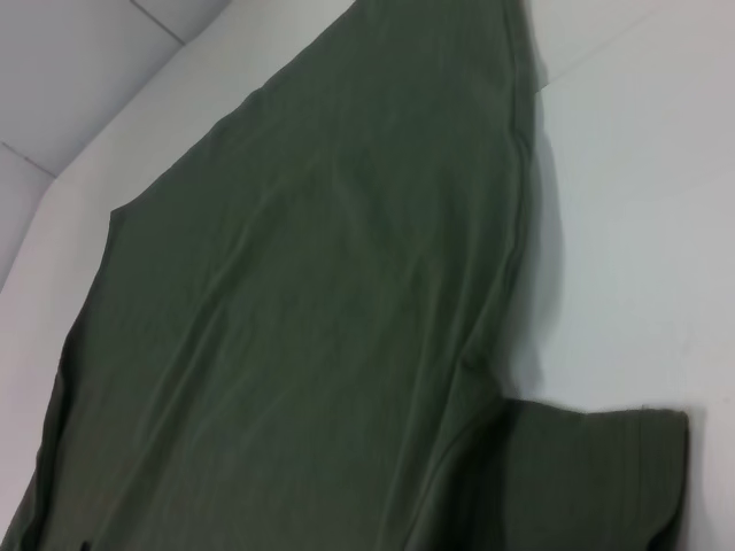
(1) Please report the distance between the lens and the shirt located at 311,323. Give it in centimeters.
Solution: Approximately 39.3 centimeters
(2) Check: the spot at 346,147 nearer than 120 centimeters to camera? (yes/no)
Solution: Yes
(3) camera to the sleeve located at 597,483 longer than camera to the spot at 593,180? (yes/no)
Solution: No
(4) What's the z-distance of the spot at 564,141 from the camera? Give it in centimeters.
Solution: Approximately 32.2 centimeters
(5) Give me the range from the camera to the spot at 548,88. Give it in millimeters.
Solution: Approximately 351 millimeters
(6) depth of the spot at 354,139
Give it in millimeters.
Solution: Approximately 473 millimeters
